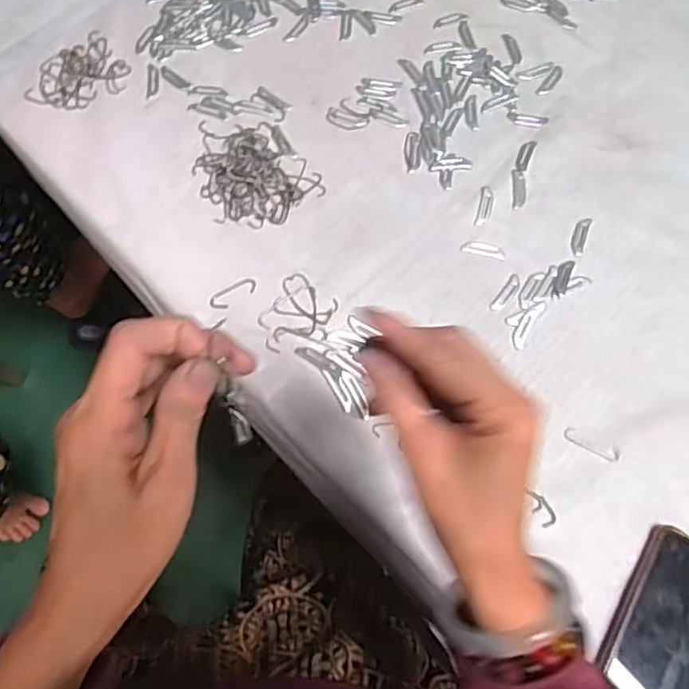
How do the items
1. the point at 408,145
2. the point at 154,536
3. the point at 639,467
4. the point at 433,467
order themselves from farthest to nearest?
the point at 408,145, the point at 639,467, the point at 433,467, the point at 154,536

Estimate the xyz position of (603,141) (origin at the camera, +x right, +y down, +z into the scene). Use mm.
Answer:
(230, -182, 568)

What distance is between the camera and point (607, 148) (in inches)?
22.29

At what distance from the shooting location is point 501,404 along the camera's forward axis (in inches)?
11.12

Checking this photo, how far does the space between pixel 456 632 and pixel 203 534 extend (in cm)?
91.9

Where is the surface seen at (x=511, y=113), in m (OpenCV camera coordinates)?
(0.150, -0.209, 0.565)

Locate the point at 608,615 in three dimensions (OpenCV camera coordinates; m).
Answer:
(0.179, 0.183, 0.472)

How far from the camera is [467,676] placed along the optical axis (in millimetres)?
309

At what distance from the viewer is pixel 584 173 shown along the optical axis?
55.7 centimetres

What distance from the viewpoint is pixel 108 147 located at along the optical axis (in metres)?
0.513

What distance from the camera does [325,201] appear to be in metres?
0.527

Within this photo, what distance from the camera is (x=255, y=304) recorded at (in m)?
0.497

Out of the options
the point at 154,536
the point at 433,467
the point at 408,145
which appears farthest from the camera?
the point at 408,145

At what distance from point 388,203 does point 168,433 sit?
1.110 ft

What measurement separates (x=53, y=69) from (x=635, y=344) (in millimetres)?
546

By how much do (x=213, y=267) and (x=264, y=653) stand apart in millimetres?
311

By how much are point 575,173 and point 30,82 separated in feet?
1.591

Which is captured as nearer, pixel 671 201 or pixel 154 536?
pixel 154 536

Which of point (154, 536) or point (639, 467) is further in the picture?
point (639, 467)

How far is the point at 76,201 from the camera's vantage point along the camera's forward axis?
49.8 centimetres

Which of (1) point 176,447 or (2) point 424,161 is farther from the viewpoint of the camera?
(2) point 424,161

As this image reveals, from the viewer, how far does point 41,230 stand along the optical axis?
0.871 metres

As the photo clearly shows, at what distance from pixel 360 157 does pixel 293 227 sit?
8.9cm
